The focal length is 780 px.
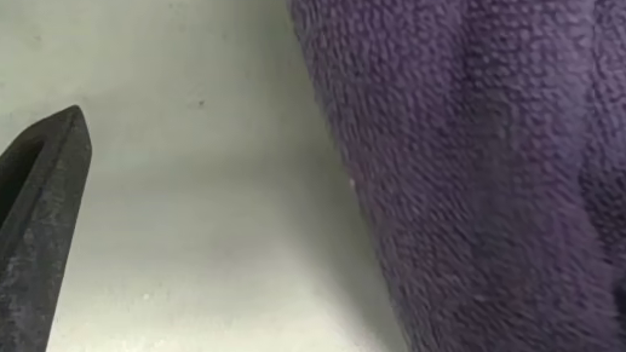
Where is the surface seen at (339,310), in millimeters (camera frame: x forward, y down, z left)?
(155, 26, -5)

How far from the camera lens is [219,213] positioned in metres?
0.144

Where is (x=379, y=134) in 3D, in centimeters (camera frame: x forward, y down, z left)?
(9.8, -0.5, -0.8)

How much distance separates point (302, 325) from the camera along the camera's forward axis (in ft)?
0.511

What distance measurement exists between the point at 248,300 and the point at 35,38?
0.204 ft

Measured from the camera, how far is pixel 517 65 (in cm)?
9.3

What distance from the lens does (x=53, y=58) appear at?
129 mm

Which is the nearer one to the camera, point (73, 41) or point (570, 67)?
point (570, 67)

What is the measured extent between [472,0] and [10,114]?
81mm

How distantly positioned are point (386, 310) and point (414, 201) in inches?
2.39

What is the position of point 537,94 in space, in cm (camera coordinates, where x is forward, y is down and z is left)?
(9.3, -1.0, -2.7)

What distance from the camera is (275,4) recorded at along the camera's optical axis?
13.0 cm

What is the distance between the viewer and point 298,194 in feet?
0.472

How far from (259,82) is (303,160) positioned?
0.017 meters

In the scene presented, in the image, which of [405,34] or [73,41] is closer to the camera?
[405,34]

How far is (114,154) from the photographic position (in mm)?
137

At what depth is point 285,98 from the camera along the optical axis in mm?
136

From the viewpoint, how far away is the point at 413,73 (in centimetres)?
9.3

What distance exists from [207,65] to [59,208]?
0.120 feet

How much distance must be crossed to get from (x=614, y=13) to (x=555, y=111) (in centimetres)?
1.4
